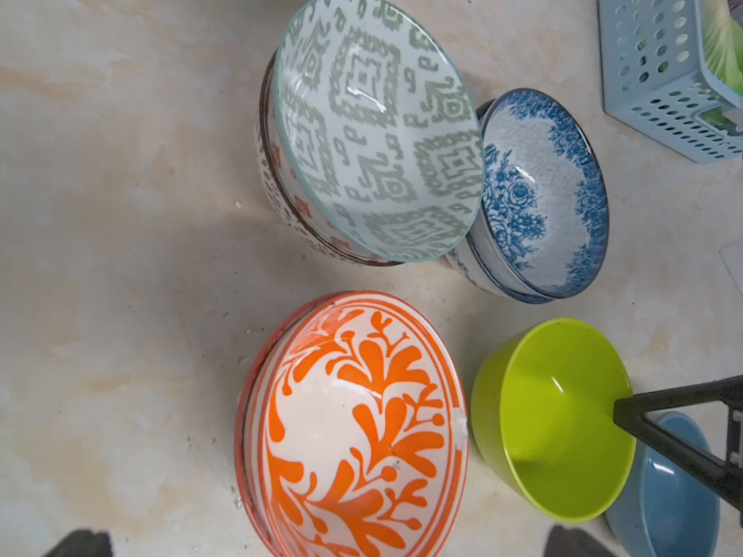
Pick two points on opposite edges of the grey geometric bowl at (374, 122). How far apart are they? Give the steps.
Actual size ≈ 11.9 cm
Edge pixels: (301, 8), (452, 246)
Apparent size = √((452 - 301)² + (246 - 8)²) = 282 px
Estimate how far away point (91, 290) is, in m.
0.208
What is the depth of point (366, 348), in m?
0.227
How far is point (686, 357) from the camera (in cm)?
46.2
